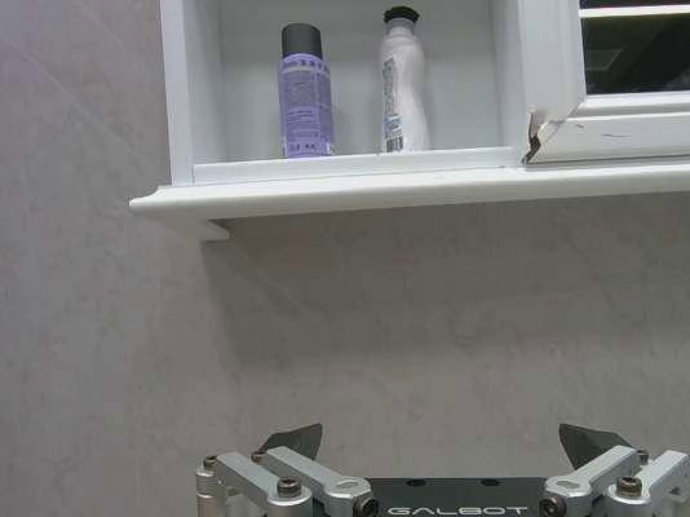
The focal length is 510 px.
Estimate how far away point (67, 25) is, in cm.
49.6
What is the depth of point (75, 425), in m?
0.49
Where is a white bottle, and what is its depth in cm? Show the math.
Location: (403, 57)
Endpoints: (383, 79), (423, 78)
Span in pixels = √((423 - 383)² + (79 - 78)²) = 40 px
True span ≈ 3.7 cm
Distance from the camera = focal length × true span / span in pixels = 510 × 3.7 / 40 = 47.2 cm
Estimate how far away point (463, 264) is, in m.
0.51
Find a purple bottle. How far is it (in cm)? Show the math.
Location: (303, 70)
Endpoints: (280, 91), (330, 88)
Span in pixels = √((330 - 280)² + (91 - 88)²) = 50 px
True span ≈ 4.2 cm
Distance from the camera = focal length × true span / span in pixels = 510 × 4.2 / 50 = 42.8 cm
